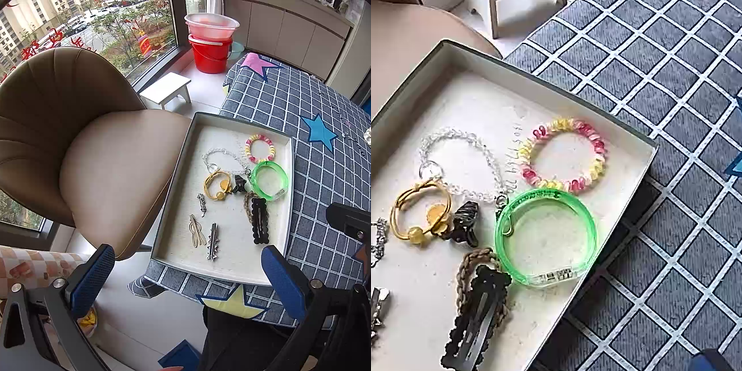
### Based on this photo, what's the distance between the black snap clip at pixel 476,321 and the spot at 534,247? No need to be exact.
approximately 7 cm

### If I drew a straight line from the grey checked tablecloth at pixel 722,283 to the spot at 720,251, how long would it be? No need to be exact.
approximately 3 cm

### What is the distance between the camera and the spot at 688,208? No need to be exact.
approximately 33 cm

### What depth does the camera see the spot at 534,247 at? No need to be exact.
approximately 31 cm

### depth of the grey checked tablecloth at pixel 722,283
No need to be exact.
approximately 31 cm

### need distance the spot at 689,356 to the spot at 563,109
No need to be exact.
approximately 22 cm

